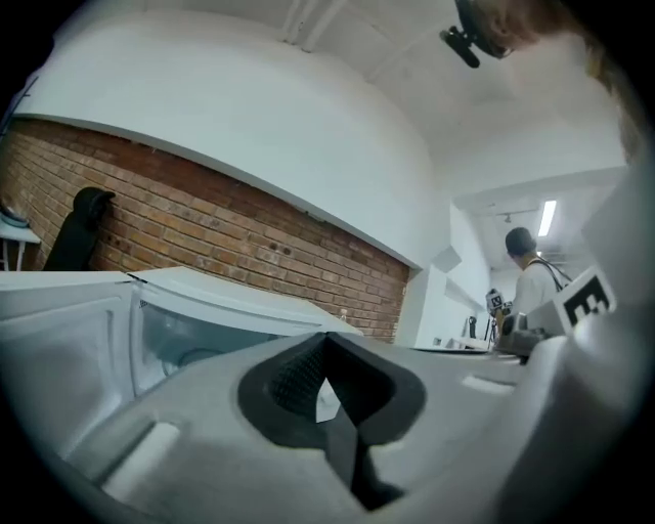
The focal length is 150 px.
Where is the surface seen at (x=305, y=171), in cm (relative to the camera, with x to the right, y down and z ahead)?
(-10.7, -42.7, 67.2)

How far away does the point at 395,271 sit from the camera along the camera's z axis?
3.926 ft

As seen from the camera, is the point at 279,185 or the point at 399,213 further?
the point at 399,213

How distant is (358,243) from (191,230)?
35.77 inches

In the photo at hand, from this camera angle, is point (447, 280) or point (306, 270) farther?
point (447, 280)

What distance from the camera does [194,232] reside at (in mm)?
543

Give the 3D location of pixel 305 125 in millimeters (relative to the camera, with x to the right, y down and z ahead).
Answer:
(-120, -726, 665)

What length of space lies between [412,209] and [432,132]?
1739 mm

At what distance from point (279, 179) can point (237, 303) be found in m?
0.574

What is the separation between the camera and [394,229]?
3.263 feet

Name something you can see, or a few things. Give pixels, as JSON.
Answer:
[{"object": "open microwave", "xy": [194, 317]}]

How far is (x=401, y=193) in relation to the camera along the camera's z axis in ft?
3.459

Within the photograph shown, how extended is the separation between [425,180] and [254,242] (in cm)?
161.2

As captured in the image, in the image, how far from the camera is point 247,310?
0.761ft

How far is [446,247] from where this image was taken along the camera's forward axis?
121.0cm

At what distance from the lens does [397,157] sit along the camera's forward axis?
106.2cm

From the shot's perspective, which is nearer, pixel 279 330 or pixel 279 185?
pixel 279 330

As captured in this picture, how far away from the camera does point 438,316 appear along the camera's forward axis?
1.311 m
